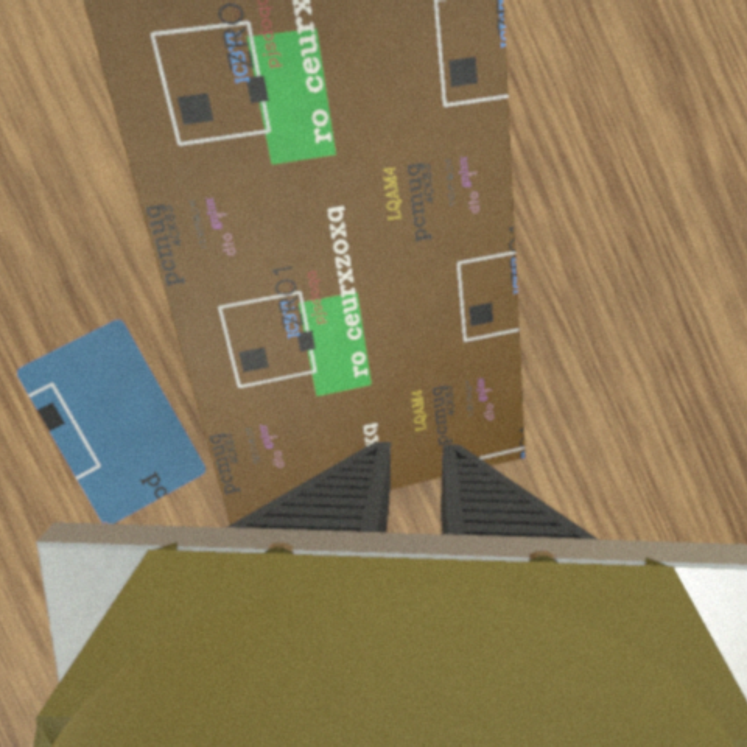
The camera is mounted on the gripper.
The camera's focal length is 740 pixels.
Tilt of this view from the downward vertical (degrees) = 6
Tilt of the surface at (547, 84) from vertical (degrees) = 90
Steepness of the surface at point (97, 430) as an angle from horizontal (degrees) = 0
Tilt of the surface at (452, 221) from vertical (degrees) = 62
